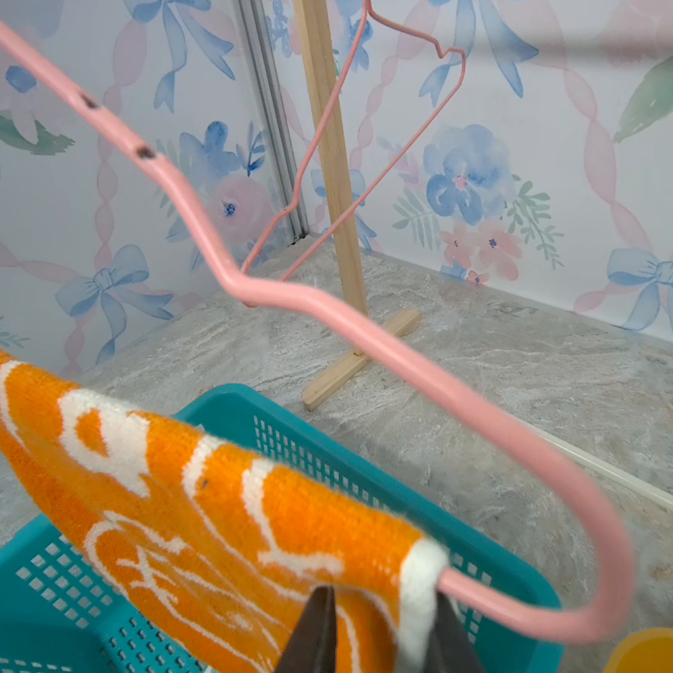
<question>Which half of the photo, left or right, would you crop off to get rid of the part of the orange towel seen at 131,481?
A. left B. right</question>
<answer>A</answer>
<question>If every pixel's x were replaced by width minus x, which side would the teal basket seen at 54,666 land on, right or left?
A. left B. right</question>
<answer>B</answer>
